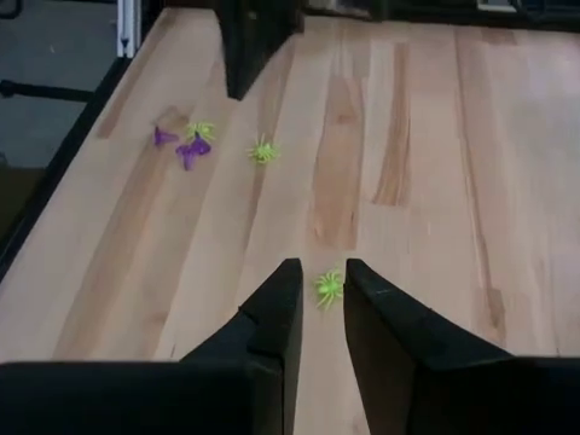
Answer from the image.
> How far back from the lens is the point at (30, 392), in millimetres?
34 mm
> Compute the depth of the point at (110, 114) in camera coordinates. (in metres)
0.407 m
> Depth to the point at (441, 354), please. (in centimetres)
6.0 cm
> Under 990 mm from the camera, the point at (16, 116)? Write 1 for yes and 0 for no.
0
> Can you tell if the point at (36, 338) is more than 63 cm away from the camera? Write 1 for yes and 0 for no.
0
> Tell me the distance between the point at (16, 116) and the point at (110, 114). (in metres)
1.609 m
